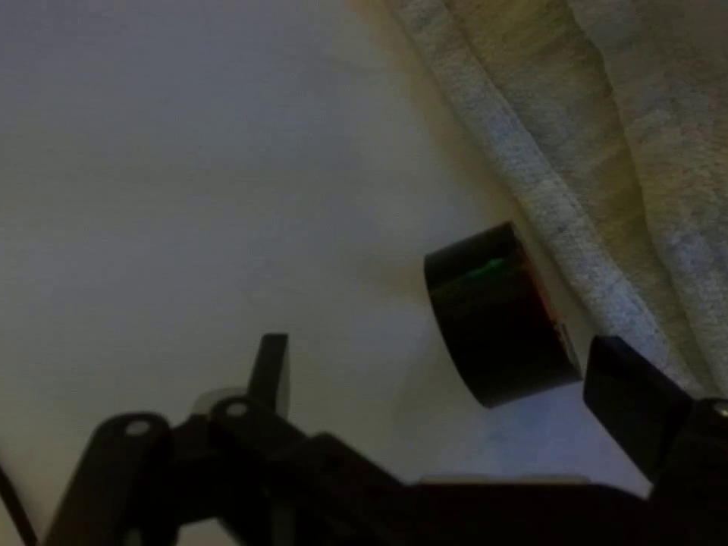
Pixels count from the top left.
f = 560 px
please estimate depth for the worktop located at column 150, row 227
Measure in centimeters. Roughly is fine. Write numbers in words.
twenty-two centimetres

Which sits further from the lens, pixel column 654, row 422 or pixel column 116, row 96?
pixel column 116, row 96

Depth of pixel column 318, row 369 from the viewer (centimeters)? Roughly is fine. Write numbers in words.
twenty-one centimetres

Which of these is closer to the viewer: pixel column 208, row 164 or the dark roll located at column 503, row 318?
the dark roll located at column 503, row 318

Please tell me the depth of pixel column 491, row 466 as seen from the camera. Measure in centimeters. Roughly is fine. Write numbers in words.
nineteen centimetres

